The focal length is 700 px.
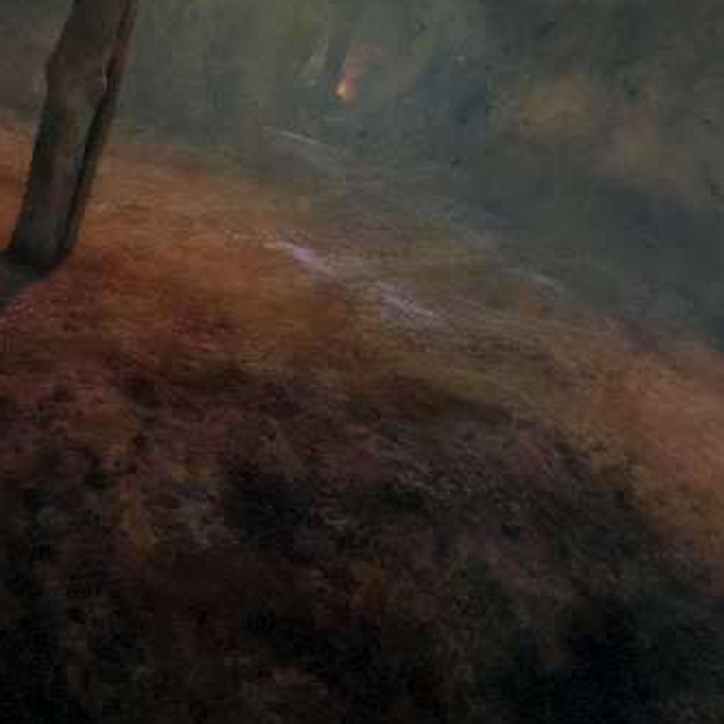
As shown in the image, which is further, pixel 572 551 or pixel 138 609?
pixel 572 551

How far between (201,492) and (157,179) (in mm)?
5346

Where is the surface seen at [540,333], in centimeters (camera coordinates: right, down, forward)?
(190, -35, 753)

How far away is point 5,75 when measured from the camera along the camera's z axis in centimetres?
844

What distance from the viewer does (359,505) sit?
12.6 feet

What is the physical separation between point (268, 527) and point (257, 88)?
12.6 metres

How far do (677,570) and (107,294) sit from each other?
4.21m

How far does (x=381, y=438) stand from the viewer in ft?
15.1

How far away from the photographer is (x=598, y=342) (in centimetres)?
809

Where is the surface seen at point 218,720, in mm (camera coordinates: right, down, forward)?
(-483, 1166, 2541)

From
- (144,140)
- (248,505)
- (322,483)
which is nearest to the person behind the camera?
(248,505)

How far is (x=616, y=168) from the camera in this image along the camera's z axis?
45.9 ft

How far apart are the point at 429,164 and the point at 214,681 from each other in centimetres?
1711

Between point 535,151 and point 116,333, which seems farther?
point 535,151

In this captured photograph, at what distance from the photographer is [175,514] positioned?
3.27 metres

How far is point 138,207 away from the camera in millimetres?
6682

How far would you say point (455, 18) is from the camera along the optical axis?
21831mm

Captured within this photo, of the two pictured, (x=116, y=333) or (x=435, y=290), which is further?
(x=435, y=290)

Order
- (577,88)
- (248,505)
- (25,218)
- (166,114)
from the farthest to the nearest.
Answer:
(577,88)
(166,114)
(25,218)
(248,505)

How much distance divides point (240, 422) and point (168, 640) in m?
1.60

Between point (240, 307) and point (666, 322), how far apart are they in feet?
24.4

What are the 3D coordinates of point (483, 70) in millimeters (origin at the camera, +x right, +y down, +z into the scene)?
(3500, -8387, 18950)

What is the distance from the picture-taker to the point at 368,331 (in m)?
6.01
